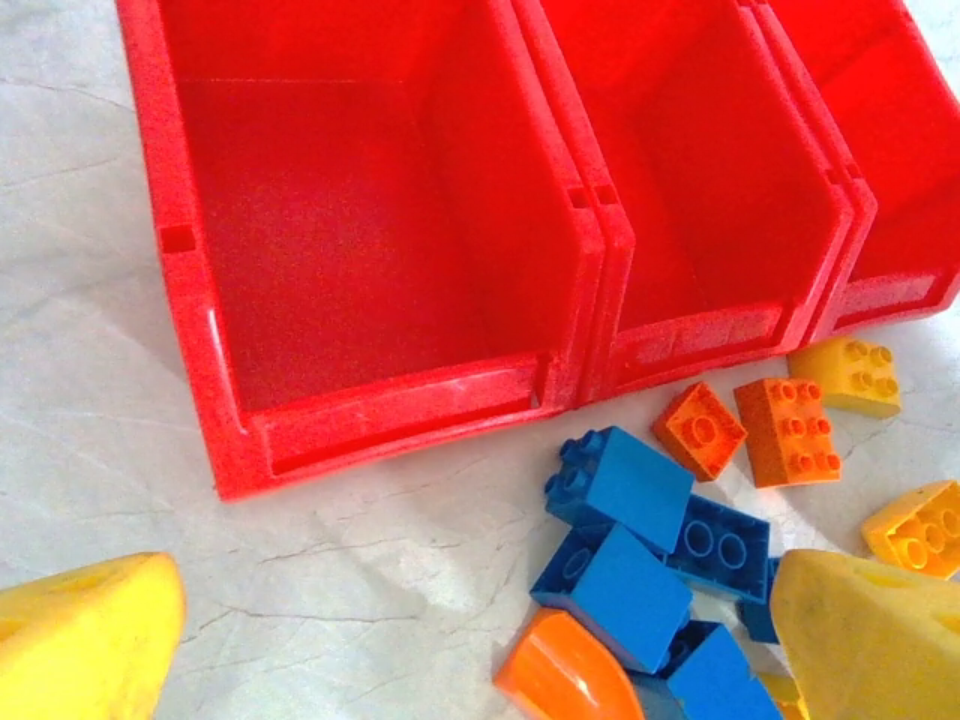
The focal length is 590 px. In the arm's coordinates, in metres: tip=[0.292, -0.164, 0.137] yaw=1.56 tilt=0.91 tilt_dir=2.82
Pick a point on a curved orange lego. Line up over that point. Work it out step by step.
Curved orange lego: pixel (561, 675)
Going straight down, the gripper lands at: (346, 597)
Error right in the picture: about 0.071 m
Error up in the picture: about -0.025 m
Picture right, in the arm's axes = (cos(yaw), sin(yaw)) = (cos(1.56), sin(1.56)) = (0.011, 1.000)
Picture up, in the arm's axes = (-sin(yaw), cos(yaw)) = (-1.000, 0.011)
Move = error right * picture right + error up * picture up = 0.071 * (0.011, 1.000) + (-0.025) * (-1.000, 0.011) = (0.026, 0.071) m
New position = tip + move = (0.292, -0.164) + (0.026, 0.071) = (0.318, -0.093) m
Length of the move = sqrt(0.026^2 + 0.071^2) = 0.076 m
Lined up before moving (within 0.02 m)? 0.076 >= 0.02, so no
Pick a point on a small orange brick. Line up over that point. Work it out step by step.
Small orange brick: pixel (785, 420)
Going straight down, the gripper lands at: (346, 597)
Error right in the picture: about 0.182 m
Error up in the picture: about 0.071 m
Picture right, in the arm's axes = (cos(yaw), sin(yaw)) = (cos(1.56), sin(1.56)) = (0.011, 1.000)
Picture up, in the arm's axes = (-sin(yaw), cos(yaw)) = (-1.000, 0.011)
Move = error right * picture right + error up * picture up = 0.182 * (0.011, 1.000) + 0.071 * (-1.000, 0.011) = (-0.069, 0.183) m
New position = tip + move = (0.292, -0.164) + (-0.069, 0.183) = (0.223, 0.019) m
Length of the move = sqrt((-0.069)^2 + 0.183^2) = 0.196 m
Lined up before moving (within 0.02 m)? 0.196 >= 0.02, so no
